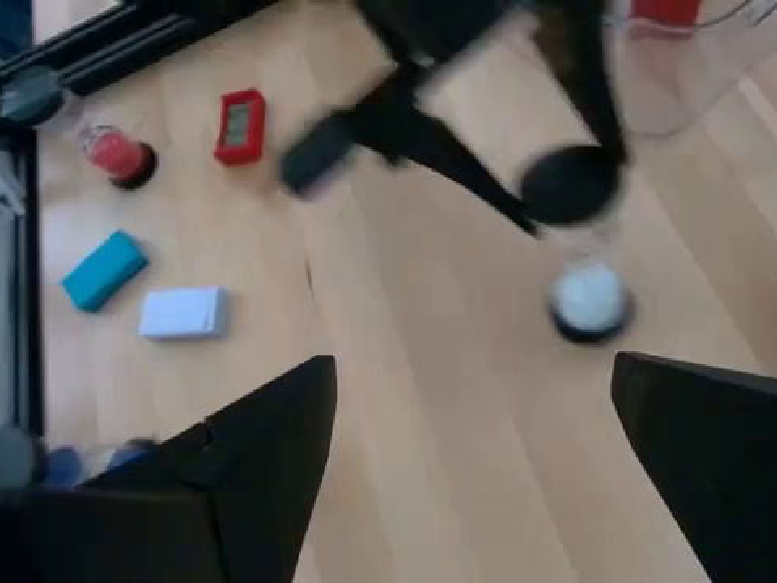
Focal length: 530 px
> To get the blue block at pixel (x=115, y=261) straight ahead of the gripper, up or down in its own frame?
down
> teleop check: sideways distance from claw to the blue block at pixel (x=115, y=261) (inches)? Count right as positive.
-10.3
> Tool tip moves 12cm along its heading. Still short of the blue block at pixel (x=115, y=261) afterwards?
yes
